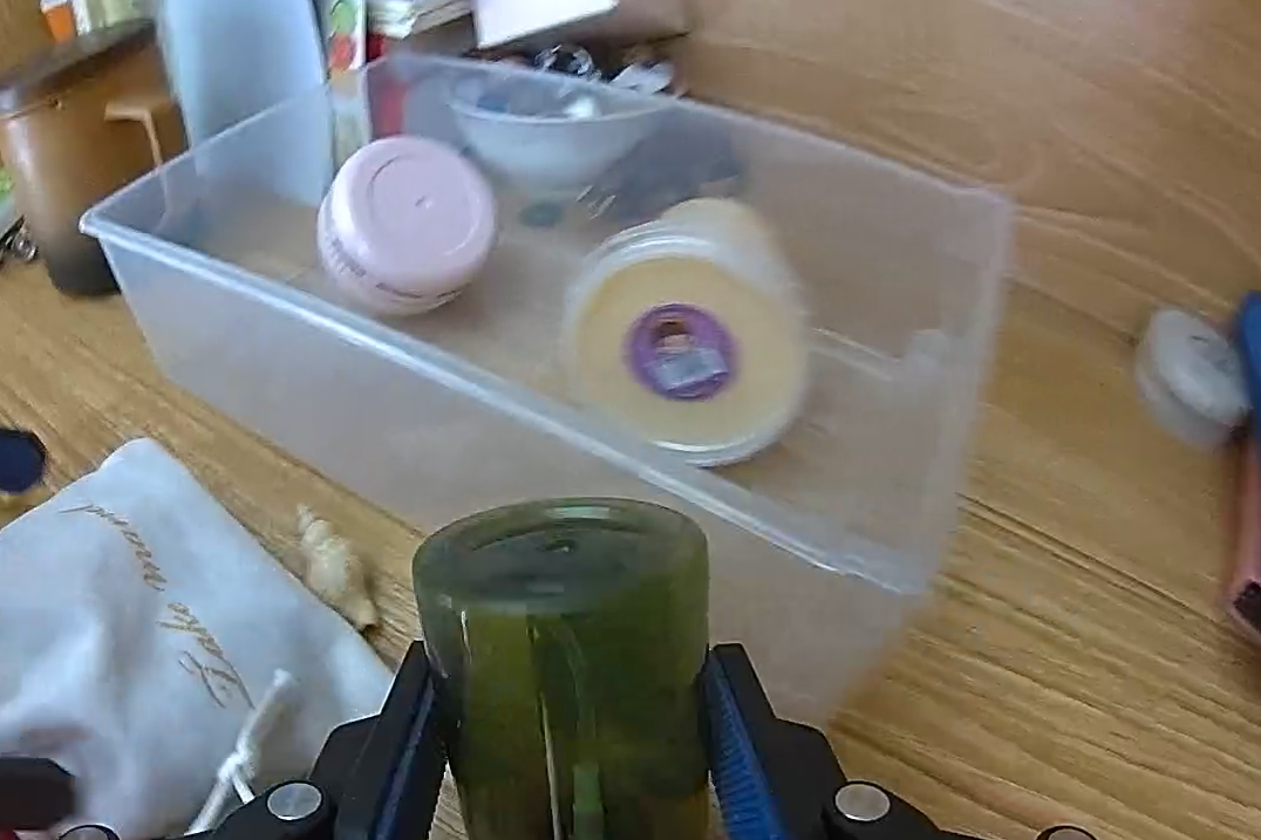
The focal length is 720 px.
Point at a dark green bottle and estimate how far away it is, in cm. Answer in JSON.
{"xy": [559, 615], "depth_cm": 8.6}
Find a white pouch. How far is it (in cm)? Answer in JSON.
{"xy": [116, 636], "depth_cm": 12.1}
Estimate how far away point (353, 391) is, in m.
0.16
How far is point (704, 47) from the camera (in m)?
0.30
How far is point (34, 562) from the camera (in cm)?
12.3
